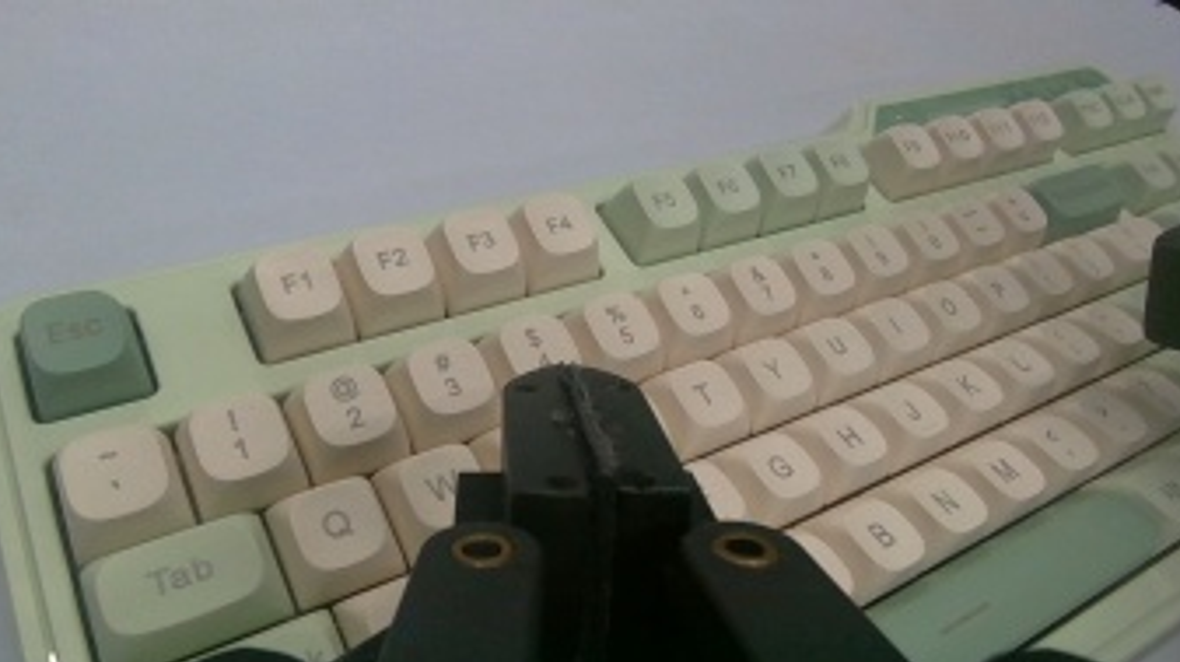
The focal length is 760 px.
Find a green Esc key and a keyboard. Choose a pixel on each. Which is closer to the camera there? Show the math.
Green Esc key: at (85, 373), depth: about 12.2 cm
Keyboard: at (859, 288), depth: about 17.7 cm
Compare the depths: 12.2 < 17.7
Answer: green Esc key
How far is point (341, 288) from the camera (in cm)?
14.3
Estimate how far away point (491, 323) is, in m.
0.153
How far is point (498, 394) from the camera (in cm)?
14.2
